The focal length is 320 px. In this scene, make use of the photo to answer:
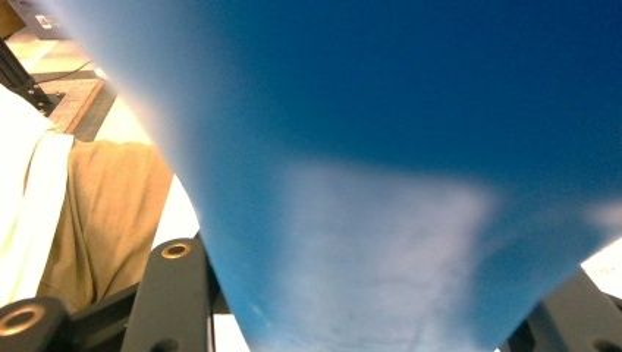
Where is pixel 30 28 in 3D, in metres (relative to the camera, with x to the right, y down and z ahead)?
(-1.601, -0.838, 1.810)

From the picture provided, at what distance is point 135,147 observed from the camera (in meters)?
0.354

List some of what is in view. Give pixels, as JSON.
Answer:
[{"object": "bottle", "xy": [410, 147]}]

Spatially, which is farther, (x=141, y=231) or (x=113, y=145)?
(x=113, y=145)

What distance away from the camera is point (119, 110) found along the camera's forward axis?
1.364 metres

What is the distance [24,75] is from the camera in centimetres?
126.6

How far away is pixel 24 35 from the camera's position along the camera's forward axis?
6.089 feet

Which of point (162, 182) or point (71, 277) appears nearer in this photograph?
point (71, 277)

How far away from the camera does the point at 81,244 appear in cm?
28.3

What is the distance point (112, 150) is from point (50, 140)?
0.174 ft

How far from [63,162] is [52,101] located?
4.679ft

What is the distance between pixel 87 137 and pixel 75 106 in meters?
0.225

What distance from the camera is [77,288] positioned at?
0.269 meters

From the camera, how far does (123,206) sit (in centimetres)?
30.8

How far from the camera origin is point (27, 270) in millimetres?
229

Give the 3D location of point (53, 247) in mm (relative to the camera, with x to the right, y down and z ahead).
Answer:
(-211, 59, 259)

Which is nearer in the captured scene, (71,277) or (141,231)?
(71,277)

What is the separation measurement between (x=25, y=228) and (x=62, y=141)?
0.375 ft
